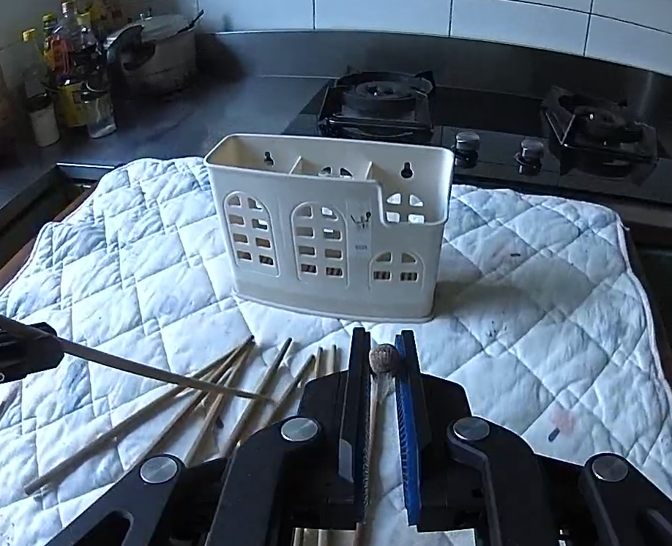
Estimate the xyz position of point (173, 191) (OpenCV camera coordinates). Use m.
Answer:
(-0.226, -0.108, 0.587)

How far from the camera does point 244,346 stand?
0.378 meters

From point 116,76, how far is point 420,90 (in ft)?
2.084

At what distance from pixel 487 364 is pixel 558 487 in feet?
0.990

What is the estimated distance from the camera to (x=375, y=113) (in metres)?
0.772

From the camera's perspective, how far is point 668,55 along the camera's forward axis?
2.512ft

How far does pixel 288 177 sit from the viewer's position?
0.321 metres

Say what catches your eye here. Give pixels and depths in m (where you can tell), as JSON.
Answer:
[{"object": "gas hob", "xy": [488, 135]}, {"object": "pot", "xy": [163, 57], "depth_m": 0.913}]

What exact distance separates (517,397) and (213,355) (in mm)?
253

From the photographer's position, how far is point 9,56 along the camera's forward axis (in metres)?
0.766

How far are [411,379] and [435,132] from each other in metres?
0.737

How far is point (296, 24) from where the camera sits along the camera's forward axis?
98.7 cm

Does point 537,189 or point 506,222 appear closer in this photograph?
point 506,222

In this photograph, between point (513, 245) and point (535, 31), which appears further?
point (535, 31)

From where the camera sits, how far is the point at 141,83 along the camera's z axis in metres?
0.937

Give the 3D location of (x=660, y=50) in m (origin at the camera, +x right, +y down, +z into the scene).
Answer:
(0.767, -0.515, 0.767)

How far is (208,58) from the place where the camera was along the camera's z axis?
105.9 centimetres

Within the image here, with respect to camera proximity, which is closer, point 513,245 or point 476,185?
point 513,245
